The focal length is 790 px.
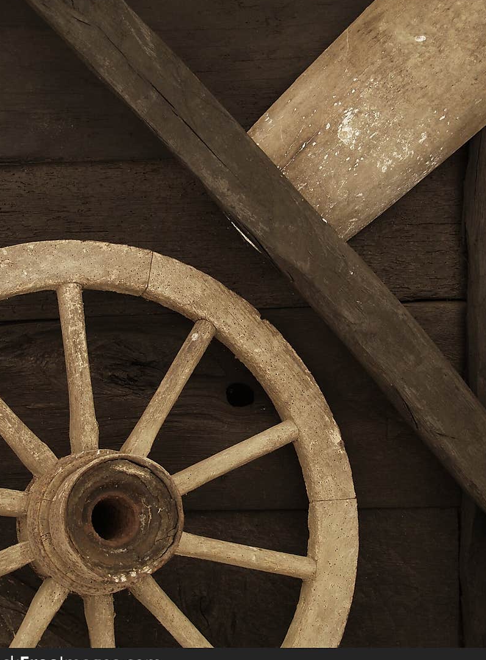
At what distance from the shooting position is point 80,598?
70.7 inches

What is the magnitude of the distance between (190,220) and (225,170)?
28 cm

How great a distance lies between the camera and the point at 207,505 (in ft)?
6.04

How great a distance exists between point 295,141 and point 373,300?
16.0 inches

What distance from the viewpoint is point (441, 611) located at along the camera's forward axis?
1.89m

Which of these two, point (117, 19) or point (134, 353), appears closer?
point (117, 19)

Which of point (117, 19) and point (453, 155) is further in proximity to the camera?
point (453, 155)

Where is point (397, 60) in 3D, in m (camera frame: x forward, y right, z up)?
(1.75, 0.34, 0.60)

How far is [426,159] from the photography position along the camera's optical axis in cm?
178

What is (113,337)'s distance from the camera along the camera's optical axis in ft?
5.98

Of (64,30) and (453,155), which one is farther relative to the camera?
(453,155)

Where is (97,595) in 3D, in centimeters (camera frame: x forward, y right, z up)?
(150, -28, -51)

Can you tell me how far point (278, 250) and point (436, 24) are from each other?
65 centimetres

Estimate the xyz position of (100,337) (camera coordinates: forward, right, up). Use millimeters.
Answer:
(1818, -331, -18)

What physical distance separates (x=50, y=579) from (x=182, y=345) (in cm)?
59

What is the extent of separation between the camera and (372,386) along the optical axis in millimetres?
1890

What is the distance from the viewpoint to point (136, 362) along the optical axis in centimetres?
183

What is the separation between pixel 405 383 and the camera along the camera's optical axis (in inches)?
65.0

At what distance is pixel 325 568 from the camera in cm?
164

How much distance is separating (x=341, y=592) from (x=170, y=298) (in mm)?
704

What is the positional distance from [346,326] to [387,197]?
14.0 inches
